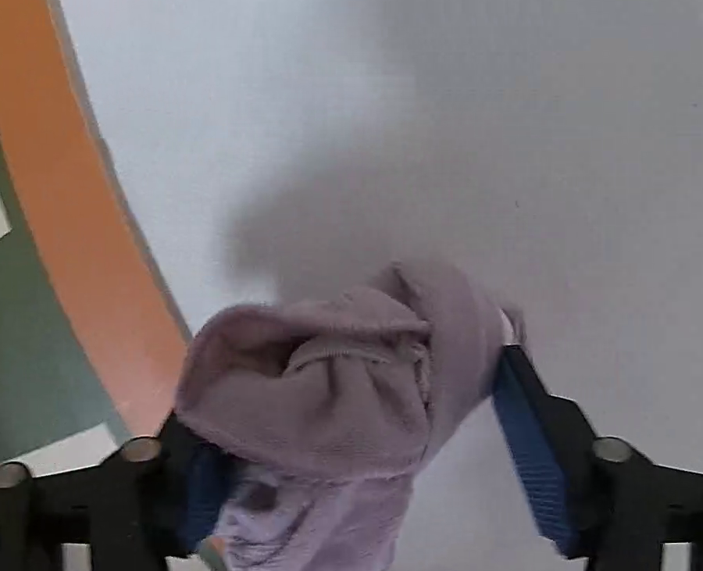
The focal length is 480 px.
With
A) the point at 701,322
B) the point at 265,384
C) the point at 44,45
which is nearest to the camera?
the point at 265,384

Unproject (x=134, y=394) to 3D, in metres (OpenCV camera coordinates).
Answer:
(-0.074, 0.039, 0.152)

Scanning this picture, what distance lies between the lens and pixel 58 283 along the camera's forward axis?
0.144m

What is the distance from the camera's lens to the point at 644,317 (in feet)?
0.489

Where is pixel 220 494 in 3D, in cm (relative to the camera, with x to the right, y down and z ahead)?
(-2.7, 4.4, 9.1)

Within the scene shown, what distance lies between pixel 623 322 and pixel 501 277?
51 mm

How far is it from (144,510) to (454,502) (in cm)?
12.4

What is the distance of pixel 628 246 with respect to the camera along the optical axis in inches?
5.68

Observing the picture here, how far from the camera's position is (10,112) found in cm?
13.3

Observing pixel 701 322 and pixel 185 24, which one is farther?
pixel 701 322

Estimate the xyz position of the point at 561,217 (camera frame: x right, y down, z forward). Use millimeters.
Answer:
(67, -21, 142)

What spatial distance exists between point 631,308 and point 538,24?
0.102 m

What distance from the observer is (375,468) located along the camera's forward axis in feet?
0.302

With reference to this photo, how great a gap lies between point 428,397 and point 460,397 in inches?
0.43

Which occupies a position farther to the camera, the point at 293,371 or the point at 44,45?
the point at 44,45

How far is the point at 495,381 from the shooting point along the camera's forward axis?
0.118 metres

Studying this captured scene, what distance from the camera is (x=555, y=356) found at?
15.1cm

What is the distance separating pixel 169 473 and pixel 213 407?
17 millimetres

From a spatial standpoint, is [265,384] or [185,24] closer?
[265,384]

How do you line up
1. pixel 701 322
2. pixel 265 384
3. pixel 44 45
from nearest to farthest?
pixel 265 384, pixel 44 45, pixel 701 322

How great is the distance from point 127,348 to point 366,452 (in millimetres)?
97

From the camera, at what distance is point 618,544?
0.056m

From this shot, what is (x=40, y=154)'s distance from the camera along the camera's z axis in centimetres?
13.6
